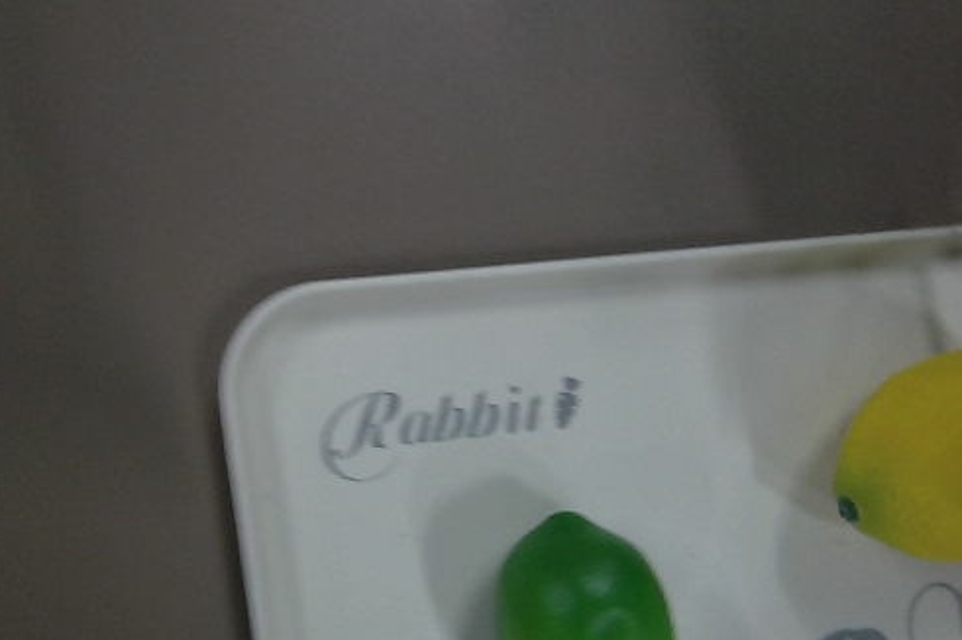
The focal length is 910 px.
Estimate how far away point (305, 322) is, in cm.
31.1
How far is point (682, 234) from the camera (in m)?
0.33
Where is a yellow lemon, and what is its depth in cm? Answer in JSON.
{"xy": [917, 450], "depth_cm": 29.3}
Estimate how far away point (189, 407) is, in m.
0.31
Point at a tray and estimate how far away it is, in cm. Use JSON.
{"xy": [668, 395], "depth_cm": 32.6}
